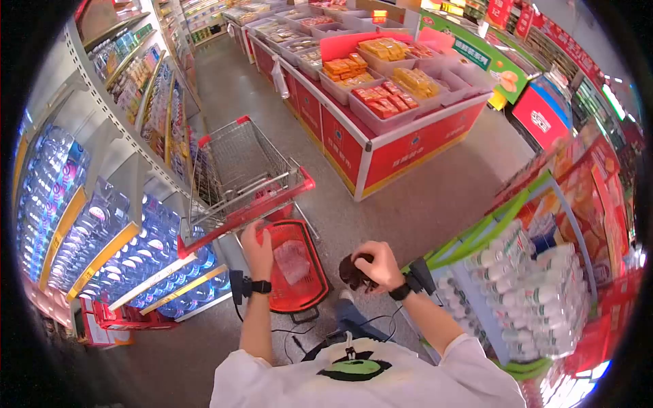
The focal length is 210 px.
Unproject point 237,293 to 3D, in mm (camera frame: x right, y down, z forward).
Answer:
(-181, 175, 344)

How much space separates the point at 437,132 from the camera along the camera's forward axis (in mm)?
1517

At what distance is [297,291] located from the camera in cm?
118.4

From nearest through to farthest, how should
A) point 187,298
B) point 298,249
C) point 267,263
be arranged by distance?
point 267,263 < point 187,298 < point 298,249

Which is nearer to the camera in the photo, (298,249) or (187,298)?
(187,298)

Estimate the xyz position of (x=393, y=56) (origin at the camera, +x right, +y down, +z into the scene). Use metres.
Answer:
(0.378, -0.893, 1.019)

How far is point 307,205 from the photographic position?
5.148 feet

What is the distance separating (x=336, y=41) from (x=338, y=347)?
1.35 m

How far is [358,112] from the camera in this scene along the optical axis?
1.00 meters

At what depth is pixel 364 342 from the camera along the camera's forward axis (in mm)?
428

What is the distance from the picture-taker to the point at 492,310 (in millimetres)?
447

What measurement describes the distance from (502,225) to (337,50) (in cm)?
115.3

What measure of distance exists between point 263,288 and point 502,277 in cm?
59.3

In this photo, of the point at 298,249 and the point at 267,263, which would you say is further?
the point at 298,249

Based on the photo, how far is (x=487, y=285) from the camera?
0.45m

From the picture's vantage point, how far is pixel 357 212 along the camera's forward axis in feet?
4.99

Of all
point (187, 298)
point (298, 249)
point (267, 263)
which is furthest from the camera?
point (298, 249)

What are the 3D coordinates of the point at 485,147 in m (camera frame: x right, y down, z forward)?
(1.482, -0.524, 1.575)

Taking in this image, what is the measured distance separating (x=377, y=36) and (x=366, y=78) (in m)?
0.33

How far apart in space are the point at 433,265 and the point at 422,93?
908mm

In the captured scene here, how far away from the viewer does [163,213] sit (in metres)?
0.63

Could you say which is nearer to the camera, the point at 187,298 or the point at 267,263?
the point at 267,263

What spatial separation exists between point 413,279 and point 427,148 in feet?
4.62
